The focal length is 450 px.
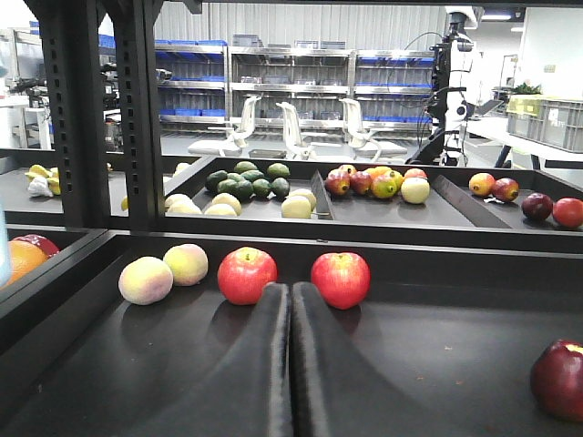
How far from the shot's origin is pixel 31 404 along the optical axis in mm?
509

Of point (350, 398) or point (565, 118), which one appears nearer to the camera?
point (350, 398)

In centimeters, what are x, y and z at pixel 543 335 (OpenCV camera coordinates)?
(37.7, 19.6, 67.5)

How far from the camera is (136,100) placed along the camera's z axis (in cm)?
81.8

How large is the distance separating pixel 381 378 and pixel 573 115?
2271 mm

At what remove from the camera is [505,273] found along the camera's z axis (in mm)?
814

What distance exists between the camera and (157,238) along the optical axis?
33.46 inches

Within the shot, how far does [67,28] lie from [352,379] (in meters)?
0.91

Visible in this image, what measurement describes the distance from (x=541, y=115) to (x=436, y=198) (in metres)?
1.15

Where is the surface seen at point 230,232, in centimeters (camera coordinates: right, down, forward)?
(-12.3, 6.1, 94.7)

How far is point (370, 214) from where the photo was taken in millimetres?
1233

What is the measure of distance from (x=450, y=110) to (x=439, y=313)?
5.487 ft

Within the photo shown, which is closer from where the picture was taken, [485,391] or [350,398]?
[350,398]

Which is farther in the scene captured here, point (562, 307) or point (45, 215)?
point (45, 215)

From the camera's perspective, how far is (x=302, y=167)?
160.0cm

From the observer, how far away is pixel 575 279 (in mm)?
801

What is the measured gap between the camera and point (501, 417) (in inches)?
19.90

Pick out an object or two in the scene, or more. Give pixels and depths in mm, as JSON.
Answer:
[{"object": "dark red apple", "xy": [558, 378], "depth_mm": 483}]
